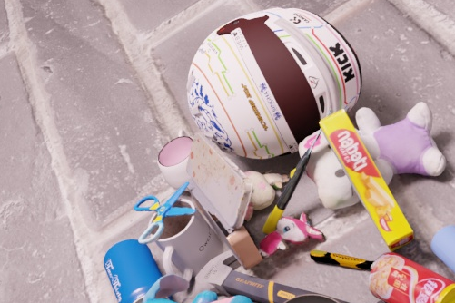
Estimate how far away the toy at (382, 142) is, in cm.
126.7
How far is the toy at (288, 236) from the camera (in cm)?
125.7
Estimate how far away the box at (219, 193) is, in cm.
127.4
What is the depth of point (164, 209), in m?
1.285
